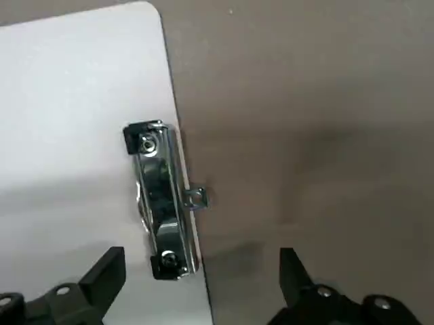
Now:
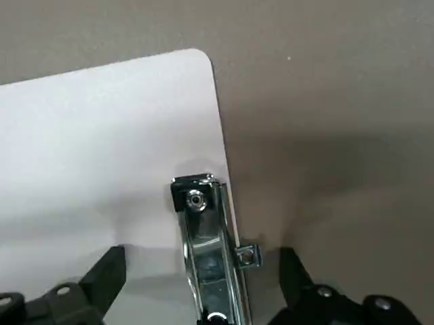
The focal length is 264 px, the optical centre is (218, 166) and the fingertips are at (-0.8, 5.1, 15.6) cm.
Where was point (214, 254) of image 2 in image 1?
[163, 188]
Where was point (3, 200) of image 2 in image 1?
out of view
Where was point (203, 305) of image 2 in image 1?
[158, 244]
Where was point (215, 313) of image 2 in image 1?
[167, 251]
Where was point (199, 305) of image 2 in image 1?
[153, 243]
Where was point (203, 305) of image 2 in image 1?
[158, 245]
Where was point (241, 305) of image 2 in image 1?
[190, 244]
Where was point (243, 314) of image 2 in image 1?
[192, 253]
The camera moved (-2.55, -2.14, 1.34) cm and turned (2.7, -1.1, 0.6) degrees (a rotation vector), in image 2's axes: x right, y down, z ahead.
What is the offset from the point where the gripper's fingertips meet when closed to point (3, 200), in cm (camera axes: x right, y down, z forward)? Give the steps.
Match in image 1: out of view, so can't triangulate
Depth by eye ≈ 14.7 cm
Right of the camera = (x − centre x) × depth / focal length = (3 − 218) × 14.7 / 264 = -12.0 cm
Down from the camera = (y − centre y) × depth / focal length = (200 − 166) × 14.7 / 264 = 1.9 cm
Offset = (right, down, depth) − fingertips = (-12.0, 1.9, 14.7) − (-0.8, 5.1, 15.6) = (-11.2, -3.2, -0.9) cm
Between the fingers? no
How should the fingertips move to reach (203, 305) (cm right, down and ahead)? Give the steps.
Match in image 1: (158, 244)
Lens distortion: small
Without the rotation = (158, 244) rotated by (-2.7, 1.1, -0.6) degrees = (163, 258)
Disparity in y = 258 − 305 = -47 px
Pixels from centre = 258 − 166 = 92 px
Depth = (focal length × move down − pixels from centre × move ahead) / disparity = (264 × (-2.14) − 92 × 1.34) / (-47) = (-564.96 − 123.28) / (-47) = -688.24 / (-47) = 14.6 cm
Right of the camera = (x − centre x) × depth / focal length = (203 − 218) × 14.6 / 264 = -0.8 cm
Down from the camera = (y − centre y) × depth / focal length = (305 − 166) × 14.6 / 264 = 7.7 cm
Offset = (right, down, depth) − fingertips = (-0.8, 7.7, 14.6) − (-0.8, 5.1, 15.6) = (0.0, 2.6, -1.0) cm
Between the fingers? no
